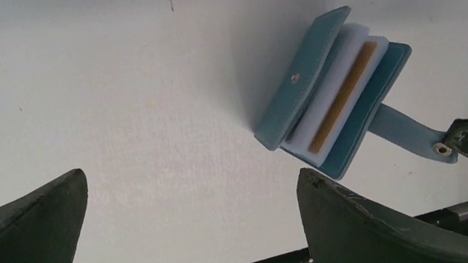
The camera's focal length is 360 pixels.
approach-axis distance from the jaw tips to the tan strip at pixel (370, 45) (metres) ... 0.10
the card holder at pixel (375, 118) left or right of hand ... right
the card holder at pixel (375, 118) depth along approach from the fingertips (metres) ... 0.07
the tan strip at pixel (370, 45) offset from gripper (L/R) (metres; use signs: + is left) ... -0.11
